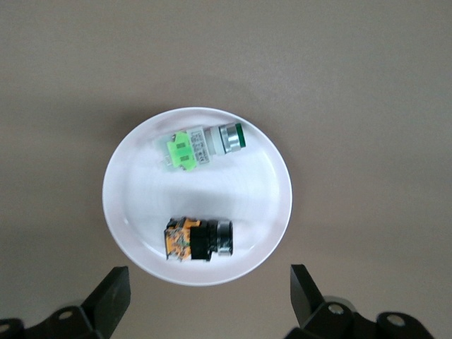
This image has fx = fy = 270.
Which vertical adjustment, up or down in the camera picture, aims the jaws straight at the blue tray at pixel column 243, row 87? I can't spot any blue tray.
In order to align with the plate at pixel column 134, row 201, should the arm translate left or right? Left.
